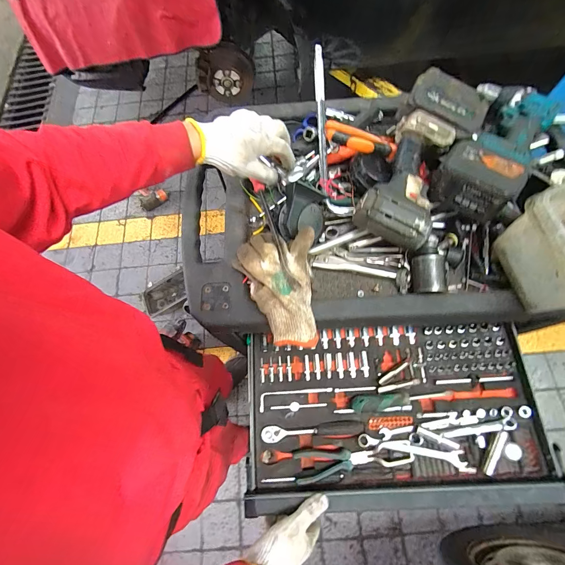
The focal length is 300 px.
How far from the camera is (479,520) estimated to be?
1077 millimetres

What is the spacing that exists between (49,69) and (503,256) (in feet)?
5.183

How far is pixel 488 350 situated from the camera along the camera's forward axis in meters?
0.601

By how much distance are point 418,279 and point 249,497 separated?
46.9 cm

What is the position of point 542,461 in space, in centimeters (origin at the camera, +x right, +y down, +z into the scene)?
(46.3, 31.9, 53.3)

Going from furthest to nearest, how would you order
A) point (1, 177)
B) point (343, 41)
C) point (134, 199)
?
point (134, 199) > point (343, 41) > point (1, 177)

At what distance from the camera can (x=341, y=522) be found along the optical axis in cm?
114.9

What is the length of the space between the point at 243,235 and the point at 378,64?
1407mm

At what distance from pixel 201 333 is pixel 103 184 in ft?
3.695

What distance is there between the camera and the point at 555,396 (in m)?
1.191

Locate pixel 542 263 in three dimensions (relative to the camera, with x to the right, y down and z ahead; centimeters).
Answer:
(34.8, -2.5, 40.1)

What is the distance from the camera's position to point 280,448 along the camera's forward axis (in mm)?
581

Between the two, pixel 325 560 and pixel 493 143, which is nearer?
pixel 493 143

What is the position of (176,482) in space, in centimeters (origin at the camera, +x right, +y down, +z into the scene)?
(-11.2, 21.1, 31.6)

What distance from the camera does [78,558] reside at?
0.212 meters

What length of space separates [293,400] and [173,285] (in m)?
1.092

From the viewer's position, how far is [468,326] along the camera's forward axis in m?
0.617

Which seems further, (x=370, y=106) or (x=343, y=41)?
(x=343, y=41)

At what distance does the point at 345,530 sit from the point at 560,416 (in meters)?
0.942

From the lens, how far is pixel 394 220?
1.458ft

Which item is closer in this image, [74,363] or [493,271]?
[74,363]

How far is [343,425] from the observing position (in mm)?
578

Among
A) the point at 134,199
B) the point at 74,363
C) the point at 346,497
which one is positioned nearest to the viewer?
the point at 74,363
